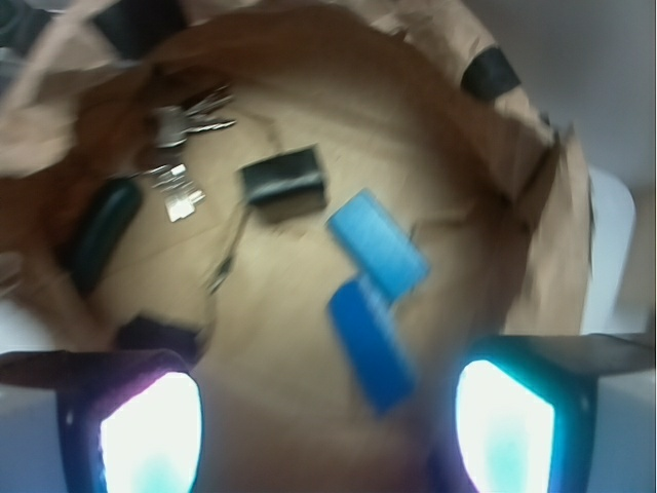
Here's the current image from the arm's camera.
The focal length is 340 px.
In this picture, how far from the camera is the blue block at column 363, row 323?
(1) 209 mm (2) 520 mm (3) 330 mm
(1) 209 mm
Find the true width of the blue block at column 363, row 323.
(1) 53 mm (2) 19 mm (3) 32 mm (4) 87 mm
(3) 32 mm
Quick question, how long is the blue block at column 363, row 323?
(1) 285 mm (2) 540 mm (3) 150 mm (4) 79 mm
(4) 79 mm
